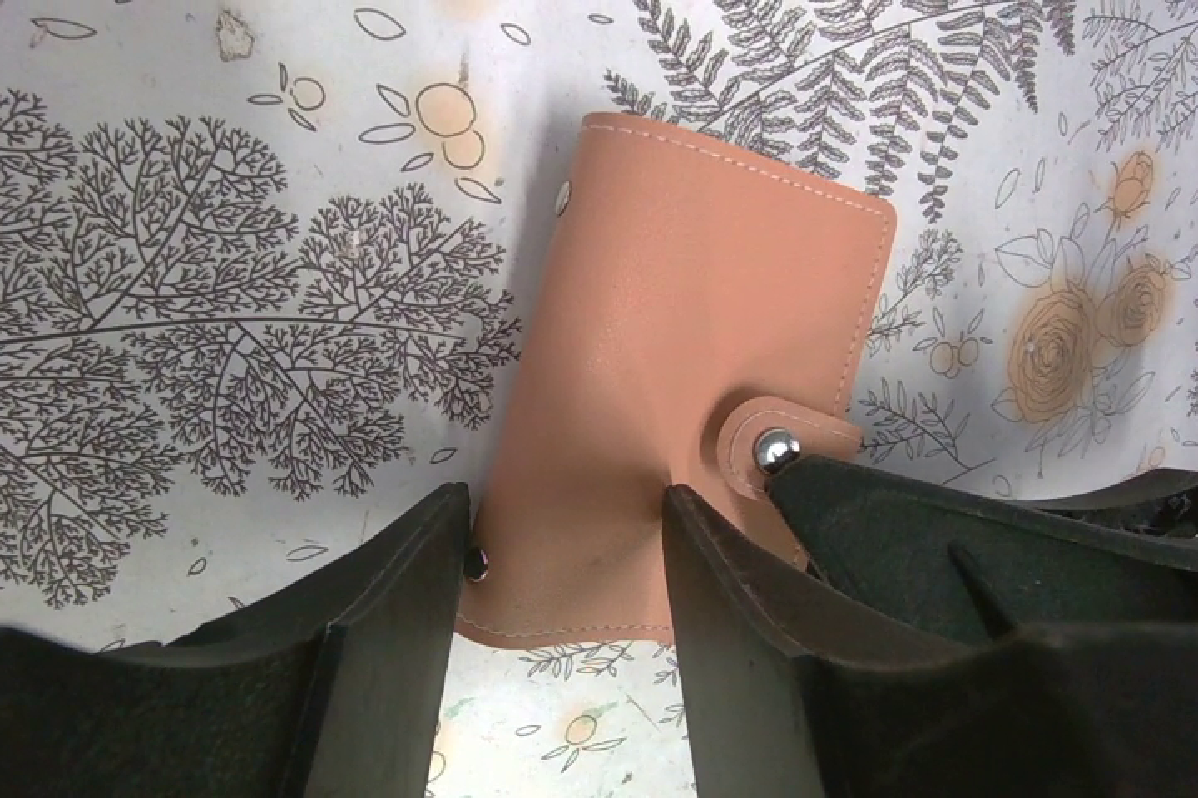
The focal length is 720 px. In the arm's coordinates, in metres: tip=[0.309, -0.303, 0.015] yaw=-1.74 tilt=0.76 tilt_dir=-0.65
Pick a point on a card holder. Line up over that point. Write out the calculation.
Card holder: at (716, 253)
Spot straight below the gripper: (565, 496)
Offset right in the picture: about 0.027 m
Offset up in the picture: about 0.050 m
Picture right, in the arm's axes = (cos(yaw), sin(yaw)) = (cos(-1.74), sin(-1.74)) = (-0.168, -0.986)
Picture up, in the arm's axes = (-sin(yaw), cos(yaw)) = (0.986, -0.168)
Move = offset right * picture right + offset up * picture up = 0.027 * (-0.168, -0.986) + 0.050 * (0.986, -0.168) = (0.045, -0.035) m
Target = tip + move = (0.309, -0.303) + (0.045, -0.035) = (0.354, -0.338) m
Distance to move = sqrt(0.045^2 + (-0.035)^2) = 0.057 m
Lined up before the move (within 0.02 m)? 0.057 >= 0.02, so no
